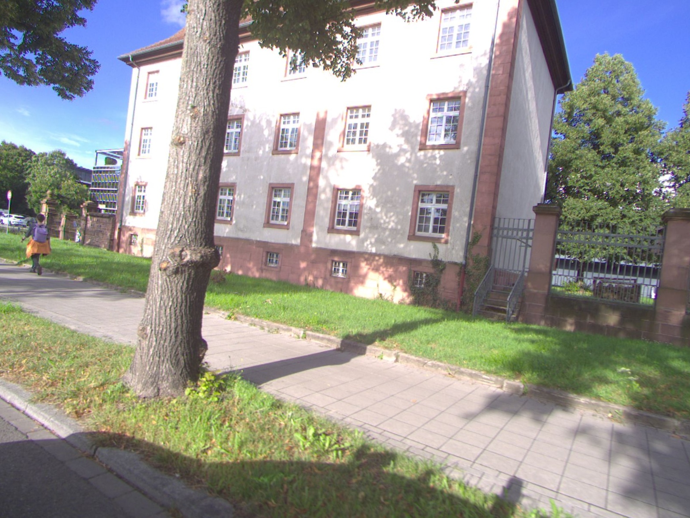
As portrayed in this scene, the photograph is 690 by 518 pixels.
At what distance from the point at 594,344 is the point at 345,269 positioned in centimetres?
1051

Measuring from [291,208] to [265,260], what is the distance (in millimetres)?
2634

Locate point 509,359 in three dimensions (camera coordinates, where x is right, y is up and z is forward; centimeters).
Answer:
(240, -141, 608)

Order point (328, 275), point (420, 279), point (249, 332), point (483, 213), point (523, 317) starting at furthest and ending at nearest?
point (328, 275)
point (420, 279)
point (483, 213)
point (523, 317)
point (249, 332)

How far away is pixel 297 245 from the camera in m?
19.0

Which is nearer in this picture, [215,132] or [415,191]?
[215,132]

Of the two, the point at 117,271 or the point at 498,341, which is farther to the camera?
the point at 117,271

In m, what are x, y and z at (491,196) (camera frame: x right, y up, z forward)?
(5.01, 2.06, 14.44)

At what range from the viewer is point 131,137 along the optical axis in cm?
2680

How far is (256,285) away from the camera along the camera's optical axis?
44.7 ft

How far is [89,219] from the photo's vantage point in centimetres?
2872

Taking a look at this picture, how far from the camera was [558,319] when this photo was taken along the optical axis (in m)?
13.0

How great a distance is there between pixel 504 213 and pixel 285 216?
9549 mm

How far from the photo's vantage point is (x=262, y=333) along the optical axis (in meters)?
7.32

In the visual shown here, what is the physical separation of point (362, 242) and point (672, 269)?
10.2 meters

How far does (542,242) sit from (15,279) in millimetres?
14786

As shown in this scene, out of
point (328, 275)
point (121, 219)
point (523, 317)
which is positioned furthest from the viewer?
point (121, 219)

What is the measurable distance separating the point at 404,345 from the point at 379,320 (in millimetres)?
2046

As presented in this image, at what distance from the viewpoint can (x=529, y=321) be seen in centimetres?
1344

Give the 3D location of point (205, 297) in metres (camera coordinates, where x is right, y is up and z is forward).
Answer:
(-1.26, -0.34, 3.91)

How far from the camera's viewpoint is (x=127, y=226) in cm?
2652

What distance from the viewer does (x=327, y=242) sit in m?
18.1

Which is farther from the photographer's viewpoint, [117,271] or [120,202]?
[120,202]
